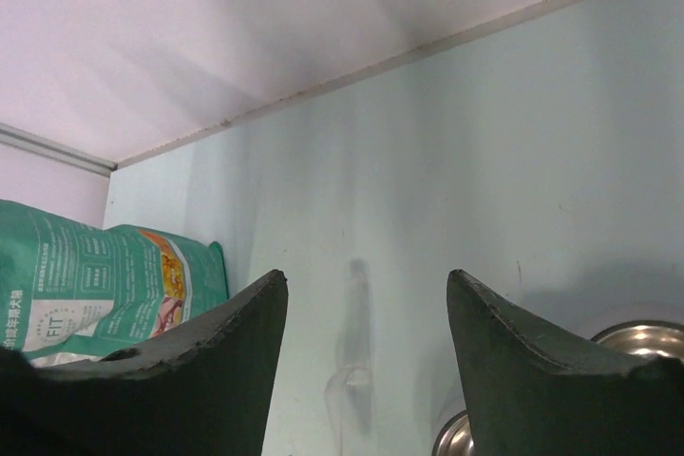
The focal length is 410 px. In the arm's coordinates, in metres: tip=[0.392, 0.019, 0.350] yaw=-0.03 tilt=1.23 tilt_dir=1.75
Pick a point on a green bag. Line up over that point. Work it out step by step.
Green bag: pixel (77, 289)
Going straight down, the gripper lands at: (527, 324)
Error right in the image ≈ -0.398 m
Error up in the image ≈ 0.035 m
Image right, in the arm's axes = (cos(yaw), sin(yaw)) = (cos(-0.03), sin(-0.03)) = (1.000, -0.030)
Image up, in the arm's axes = (-sin(yaw), cos(yaw)) = (0.030, 1.000)
Move = error right · image right + error up · image up = -0.398 · (1.000, -0.030) + 0.035 · (0.030, 1.000) = (-0.397, 0.047) m
Target = tip + move = (0.392, 0.019) + (-0.397, 0.047) = (-0.005, 0.066) m
Length of the move = √((-0.397)² + 0.047²) = 0.400 m
Lined up before moving (within 0.02 m)? 0.400 ≥ 0.02, so no
